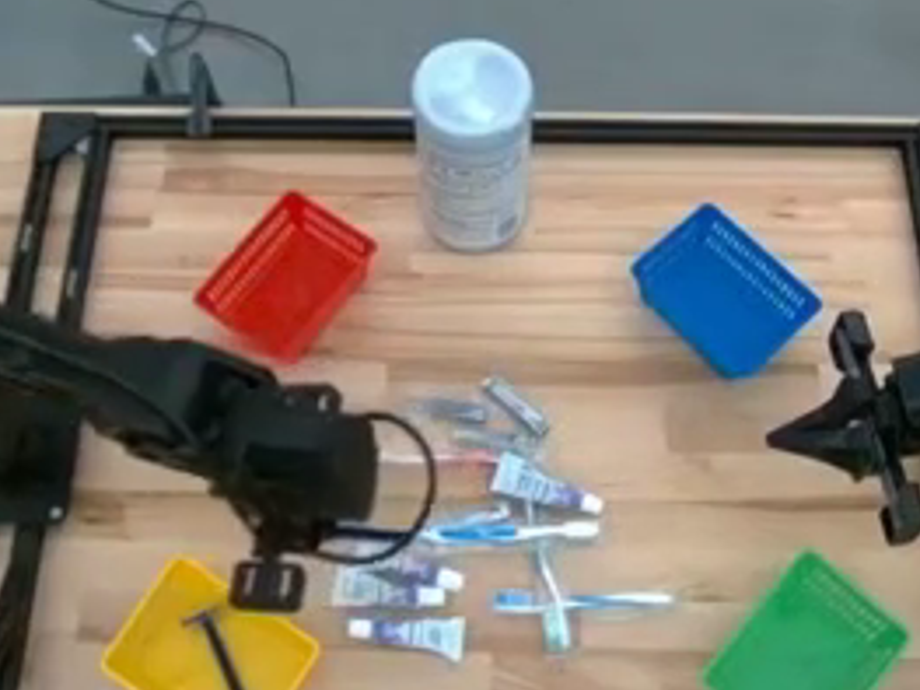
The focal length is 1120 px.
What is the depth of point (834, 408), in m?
0.871
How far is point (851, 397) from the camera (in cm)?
86.3
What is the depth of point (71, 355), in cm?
69.2
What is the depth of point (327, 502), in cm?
80.4
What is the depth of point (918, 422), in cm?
81.7
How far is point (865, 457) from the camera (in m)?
0.848
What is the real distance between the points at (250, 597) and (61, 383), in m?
0.224
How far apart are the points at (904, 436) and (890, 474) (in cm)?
3.3
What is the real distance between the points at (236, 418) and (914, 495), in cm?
49.1
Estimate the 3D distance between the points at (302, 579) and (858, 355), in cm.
47.2
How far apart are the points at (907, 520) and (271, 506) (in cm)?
46.3
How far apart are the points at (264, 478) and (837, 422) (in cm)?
45.1
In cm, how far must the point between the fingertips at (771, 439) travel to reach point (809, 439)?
3.0
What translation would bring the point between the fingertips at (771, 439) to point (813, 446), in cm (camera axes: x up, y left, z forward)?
-0.4, -3.0, -1.2
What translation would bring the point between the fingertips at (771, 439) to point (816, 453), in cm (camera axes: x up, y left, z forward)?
-1.1, -3.6, -0.1
